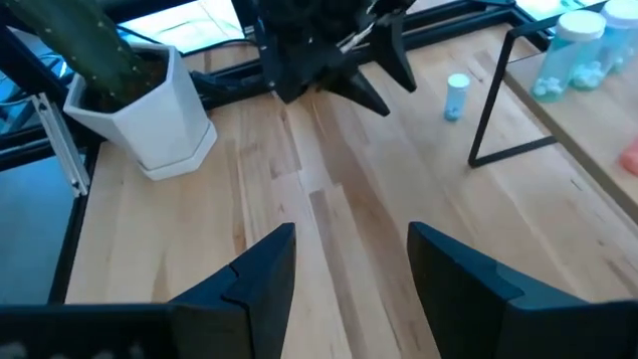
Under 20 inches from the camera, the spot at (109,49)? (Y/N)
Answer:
Y
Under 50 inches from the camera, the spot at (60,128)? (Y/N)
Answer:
Y
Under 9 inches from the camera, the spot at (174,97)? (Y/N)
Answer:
N
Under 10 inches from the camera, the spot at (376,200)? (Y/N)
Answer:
N
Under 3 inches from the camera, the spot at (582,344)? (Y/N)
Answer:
Y
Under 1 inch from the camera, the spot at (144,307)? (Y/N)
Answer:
N
